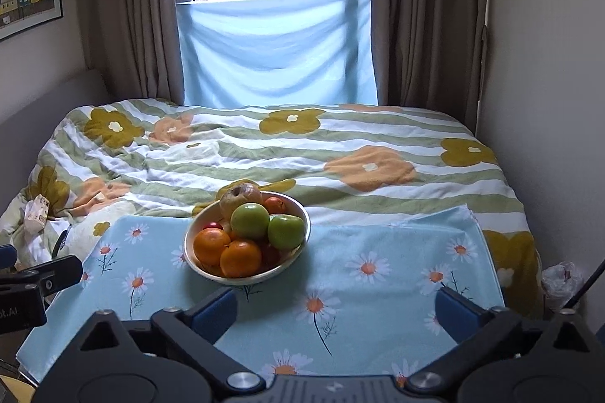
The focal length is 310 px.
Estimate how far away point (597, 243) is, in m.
0.600
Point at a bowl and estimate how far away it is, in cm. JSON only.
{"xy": [212, 213], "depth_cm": 49.9}
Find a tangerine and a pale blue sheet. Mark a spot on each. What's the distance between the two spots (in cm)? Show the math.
Tangerine: pixel (242, 256), depth ~ 38.8 cm
Pale blue sheet: pixel (286, 50), depth ~ 149.2 cm
Difference across the image ~ 95.8 cm
Depth difference = 149.2 - 38.8 = 110.4 cm
Total distance = sqrt(difference across the image**2 + depth difference**2) = sqrt(95.8**2 + 110.4**2) = 146.2 cm
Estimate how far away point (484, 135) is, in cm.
134.6
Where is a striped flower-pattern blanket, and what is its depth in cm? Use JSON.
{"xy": [358, 164], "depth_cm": 99.3}
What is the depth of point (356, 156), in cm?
104.0
